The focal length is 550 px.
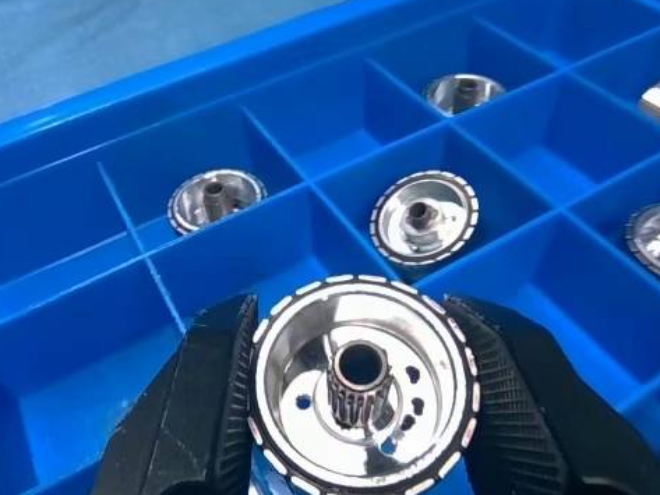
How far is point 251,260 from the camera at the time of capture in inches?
7.26

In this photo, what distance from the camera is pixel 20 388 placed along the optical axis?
0.534 feet

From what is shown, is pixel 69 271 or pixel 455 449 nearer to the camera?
pixel 455 449

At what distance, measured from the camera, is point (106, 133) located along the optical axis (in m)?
0.178

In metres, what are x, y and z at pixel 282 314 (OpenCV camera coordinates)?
(-0.008, 0.011, 0.091)

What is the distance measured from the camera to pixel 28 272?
191 millimetres

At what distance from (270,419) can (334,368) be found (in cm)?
1.2

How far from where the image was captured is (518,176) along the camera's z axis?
188 mm

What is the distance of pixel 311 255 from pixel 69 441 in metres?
0.099

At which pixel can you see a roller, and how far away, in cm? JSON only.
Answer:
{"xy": [360, 392], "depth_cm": 7.9}

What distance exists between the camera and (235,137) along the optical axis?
20.8 cm

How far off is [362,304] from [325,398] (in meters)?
0.016

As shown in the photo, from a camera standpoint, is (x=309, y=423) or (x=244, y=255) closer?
(x=309, y=423)

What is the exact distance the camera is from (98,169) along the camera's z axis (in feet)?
0.593

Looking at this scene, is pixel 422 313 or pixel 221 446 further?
pixel 422 313

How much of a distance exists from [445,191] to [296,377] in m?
0.124

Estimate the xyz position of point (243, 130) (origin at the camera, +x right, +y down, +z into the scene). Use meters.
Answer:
(-0.033, -0.044, 0.208)

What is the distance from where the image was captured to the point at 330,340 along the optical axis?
0.091m
